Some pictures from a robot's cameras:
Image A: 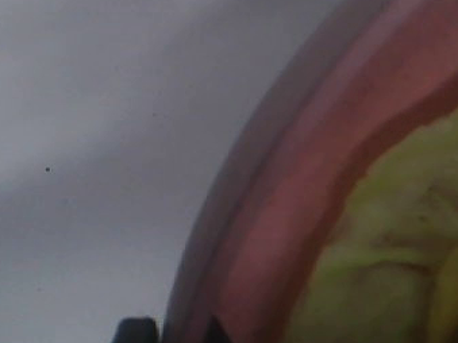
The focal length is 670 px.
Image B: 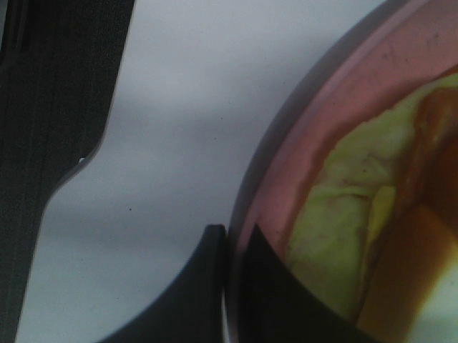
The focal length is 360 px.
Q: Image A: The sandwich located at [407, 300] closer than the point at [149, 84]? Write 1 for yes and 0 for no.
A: 1
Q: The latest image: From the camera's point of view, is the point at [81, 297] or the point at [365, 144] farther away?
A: the point at [81, 297]
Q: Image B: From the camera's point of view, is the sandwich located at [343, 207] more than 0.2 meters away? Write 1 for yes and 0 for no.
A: 0
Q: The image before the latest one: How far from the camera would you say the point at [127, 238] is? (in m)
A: 0.26 meters
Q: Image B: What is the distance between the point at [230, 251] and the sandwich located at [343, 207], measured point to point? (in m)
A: 0.05 meters
